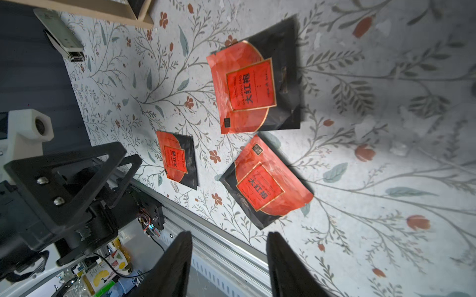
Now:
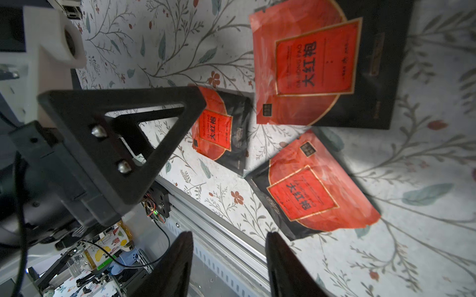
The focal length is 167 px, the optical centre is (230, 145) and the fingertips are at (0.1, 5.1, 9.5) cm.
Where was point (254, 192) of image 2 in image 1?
[228, 191]
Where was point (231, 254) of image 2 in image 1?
[219, 255]
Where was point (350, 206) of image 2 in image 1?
[291, 189]
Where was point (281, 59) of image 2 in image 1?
[231, 86]
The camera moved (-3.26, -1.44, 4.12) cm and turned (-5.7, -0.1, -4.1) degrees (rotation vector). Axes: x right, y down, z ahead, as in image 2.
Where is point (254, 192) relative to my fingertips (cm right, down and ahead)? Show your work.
Same point in image 1: (228, 191)
Lens distortion: small
Corrected for the turn = (228, 191) rotated by (5.7, 0.1, 4.1) degrees = (226, 173)
Parallax in x = 226 - 254 = -28 px
Pixels from centre = 226 - 230 = -4 px
Depth = (focal length * move right - pixels from centre * move ahead) / parallax = (167 * (-3.26) - (-4) * 4.12) / (-28) = (-544.42 - (-16.48)) / (-28) = -527.94 / (-28) = 18.9 cm
Right of the camera ≈ 2.8 cm
Down from the camera ≈ 4.9 cm
From the fingertips = (right, down, depth) - fingertips = (2.8, 4.9, 18.9) - (0.1, 5.1, 9.5) = (2.7, -0.2, 9.4) cm
If I closed now, would that point be between the fingertips? no
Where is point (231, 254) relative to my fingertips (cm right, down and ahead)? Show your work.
Same point in image 1: (219, 255)
Lens distortion: small
Corrected for the turn = (219, 255) rotated by (5.7, 0.1, 4.1) degrees = (213, 232)
Parallax in y = 232 - 254 = -22 px
Pixels from centre = 232 - 145 = 87 px
Depth = (focal length * move down - pixels from centre * move ahead) / parallax = (167 * (-1.44) - 87 * 4.12) / (-22) = (-240.48 - 358.44) / (-22) = -598.92 / (-22) = 27.2 cm
Right of the camera ≈ 0.2 cm
Down from the camera ≈ 16.6 cm
From the fingertips = (right, down, depth) - fingertips = (0.2, 16.6, 27.2) - (0.1, 5.1, 9.5) = (0.1, 11.5, 17.7) cm
If I closed now, would that point be between the fingertips? no
